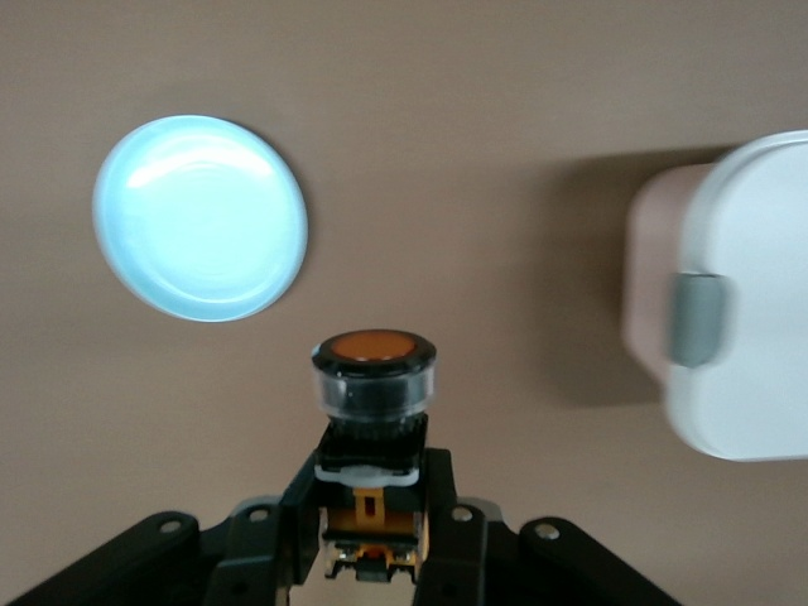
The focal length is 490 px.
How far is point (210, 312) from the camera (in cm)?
47.0
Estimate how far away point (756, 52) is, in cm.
42.4
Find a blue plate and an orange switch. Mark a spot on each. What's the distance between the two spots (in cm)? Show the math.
Blue plate: pixel (201, 216), depth ~ 44.9 cm
Orange switch: pixel (373, 379), depth ~ 12.3 cm
Gap in the image plane ~ 20.8 cm
Depth gap = 44.9 - 12.3 = 32.6 cm
Distance = sqrt(gap in the image plane**2 + depth gap**2) = sqrt(20.8**2 + 32.6**2) = 38.7 cm
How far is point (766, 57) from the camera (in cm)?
42.5
